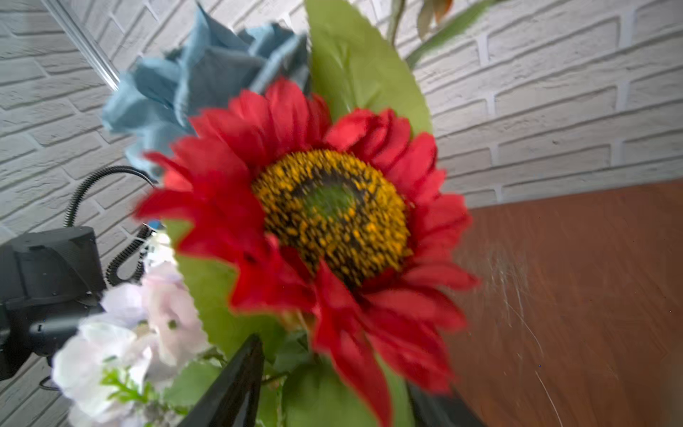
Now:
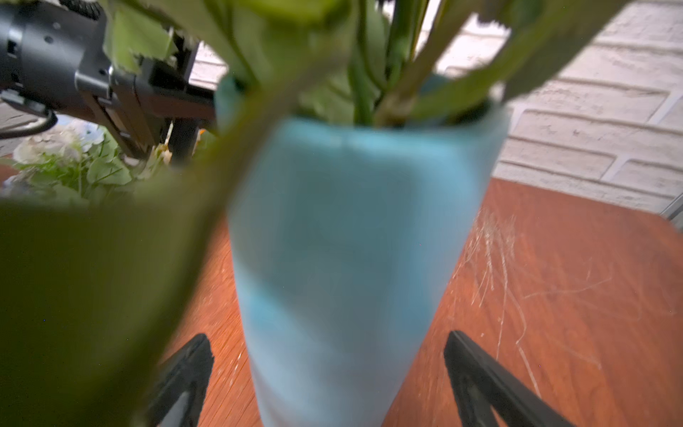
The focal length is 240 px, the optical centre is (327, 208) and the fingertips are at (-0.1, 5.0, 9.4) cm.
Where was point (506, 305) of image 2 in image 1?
[524, 338]
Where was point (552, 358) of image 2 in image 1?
[570, 380]
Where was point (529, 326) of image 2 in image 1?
[547, 354]
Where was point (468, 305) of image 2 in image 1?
[490, 348]
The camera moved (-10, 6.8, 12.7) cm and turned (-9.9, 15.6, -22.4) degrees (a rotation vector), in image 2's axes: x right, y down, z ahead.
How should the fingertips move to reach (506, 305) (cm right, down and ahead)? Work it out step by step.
Same point in image 1: (524, 338)
Lens distortion: small
With the camera's turn undone = (524, 338) rotated by (9.9, -15.6, 22.4) degrees = (382, 316)
Shift in x = 382 − 506 = -124 px
Pixels from centre = 382 − 327 = 55 px
Depth = (focal length × move right − pixels from centre × move ahead) ÷ shift = (240 × (-10) − 55 × 12.7) ÷ (-124) = (-2400 − 698.5) ÷ (-124) = -3098.5 ÷ (-124) = 25.0 cm
Right of the camera ≈ 18.8 cm
Down from the camera ≈ 9.5 cm
Offset = (right, down, depth) − fingertips = (18.8, 9.5, 25.0) − (-0.1, 5.0, 9.4) = (18.9, 4.5, 15.6) cm
If I closed now, would that point be between the fingertips? no
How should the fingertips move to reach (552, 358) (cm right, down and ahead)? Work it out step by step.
Same point in image 1: (570, 380)
Lens distortion: small
With the camera's turn undone = (570, 380) rotated by (9.9, -15.6, 22.4) degrees = (397, 351)
Shift in x = 397 − 552 = -155 px
Pixels from centre = 397 − 327 = 70 px
Depth = (focal length × move right − pixels from centre × move ahead) ÷ shift = (240 × (-10) − 70 × 12.7) ÷ (-155) = (-2400 − 889) ÷ (-155) = -3289 ÷ (-155) = 21.2 cm
Right of the camera ≈ 20.0 cm
Down from the camera ≈ 12.5 cm
Offset = (right, down, depth) − fingertips = (20.0, 12.5, 21.2) − (-0.1, 5.0, 9.4) = (20.1, 7.5, 11.8) cm
If I closed now, would that point be between the fingertips? no
